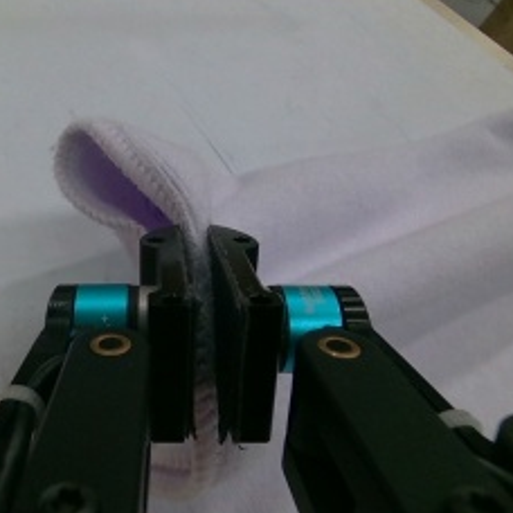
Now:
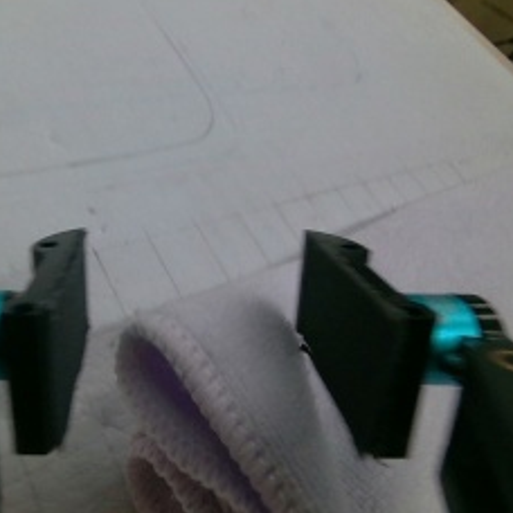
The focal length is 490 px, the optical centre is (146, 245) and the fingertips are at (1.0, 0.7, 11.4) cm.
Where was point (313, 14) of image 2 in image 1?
[359, 94]
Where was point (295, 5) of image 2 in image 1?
[340, 87]
